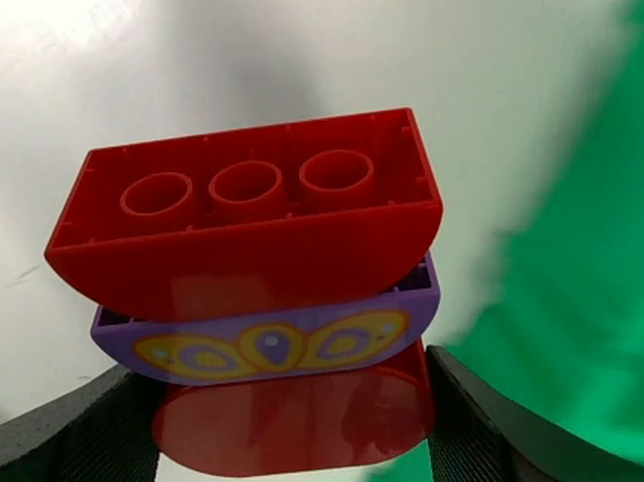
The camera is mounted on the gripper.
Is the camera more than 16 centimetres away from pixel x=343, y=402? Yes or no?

No

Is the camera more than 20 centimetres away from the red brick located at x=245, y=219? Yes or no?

No

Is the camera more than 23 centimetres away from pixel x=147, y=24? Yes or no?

No

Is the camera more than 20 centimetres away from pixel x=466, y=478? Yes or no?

No

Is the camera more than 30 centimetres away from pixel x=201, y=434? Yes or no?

No

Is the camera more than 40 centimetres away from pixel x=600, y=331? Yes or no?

No

